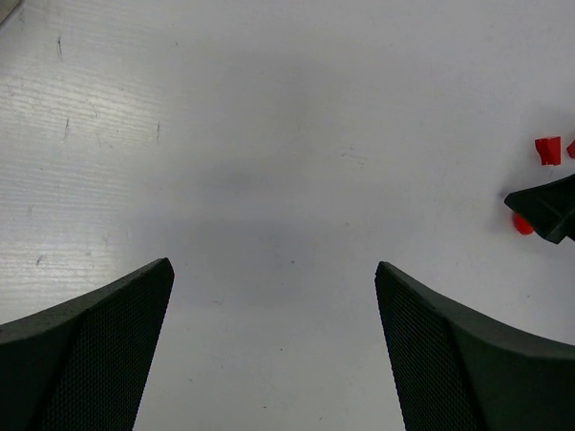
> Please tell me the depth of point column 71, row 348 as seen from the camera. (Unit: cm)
8
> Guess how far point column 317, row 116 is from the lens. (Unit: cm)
33
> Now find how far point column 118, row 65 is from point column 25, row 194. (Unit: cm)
12
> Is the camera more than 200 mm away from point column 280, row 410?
Yes
